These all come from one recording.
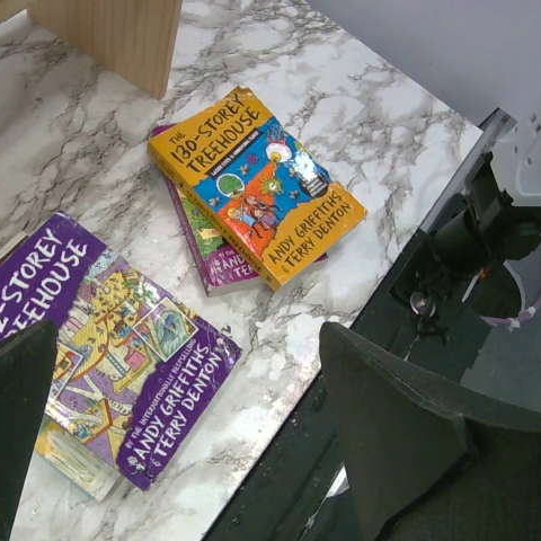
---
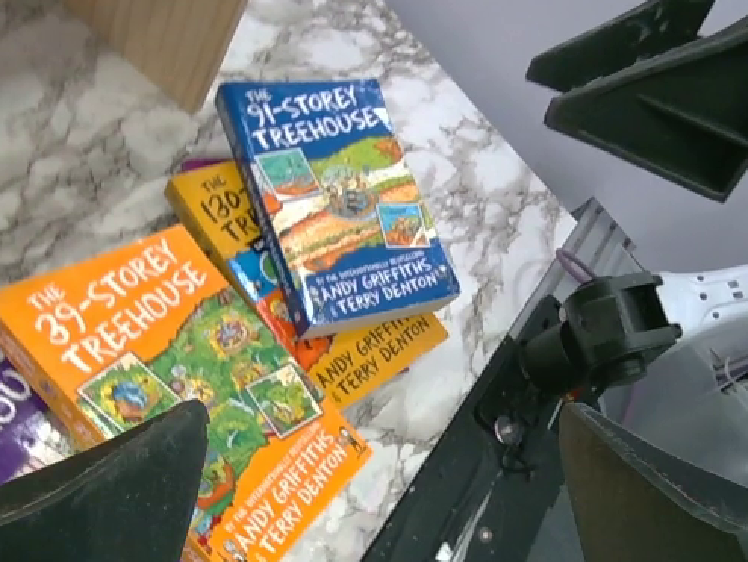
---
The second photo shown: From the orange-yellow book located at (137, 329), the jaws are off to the right as seen in the photo.
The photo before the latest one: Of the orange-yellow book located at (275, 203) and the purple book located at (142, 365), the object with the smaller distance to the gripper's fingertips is the purple book.
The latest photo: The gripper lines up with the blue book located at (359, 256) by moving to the left.
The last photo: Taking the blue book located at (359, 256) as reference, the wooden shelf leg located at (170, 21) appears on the left side in the photo.
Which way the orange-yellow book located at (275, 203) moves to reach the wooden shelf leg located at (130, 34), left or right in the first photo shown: left.
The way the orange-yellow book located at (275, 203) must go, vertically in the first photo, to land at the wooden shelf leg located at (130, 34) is up.
